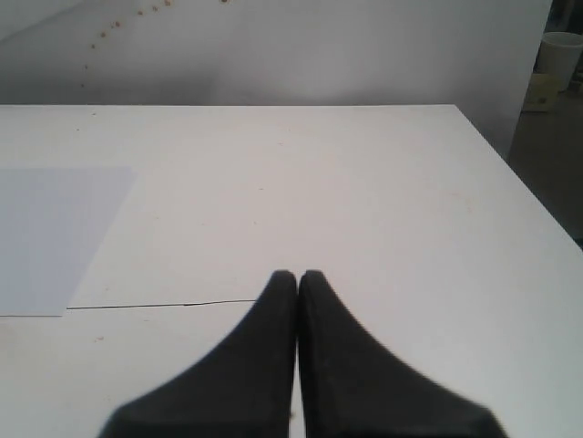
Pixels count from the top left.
### Range to the cup located at x=560, y=50?
approximately 188.3 centimeters

### what is distance of the surface at x=359, y=130 to the camera
approximately 61.4 centimeters

### Out of the surface at x=378, y=245 and the surface at x=560, y=384, which is closer in?
the surface at x=560, y=384

### Tell me the distance from the viewpoint to the surface at x=48, y=390.
approximately 28.6 centimeters

### I want to know how far the surface at x=227, y=334 is from the camera.
approximately 32.4 centimeters

### how far is the surface at x=227, y=334 from the cup located at x=560, y=50 in real life
approximately 207.4 centimeters

### does the surface at x=468, y=75 exceed 50 centimeters in distance from the camera
Answer yes or no.
yes

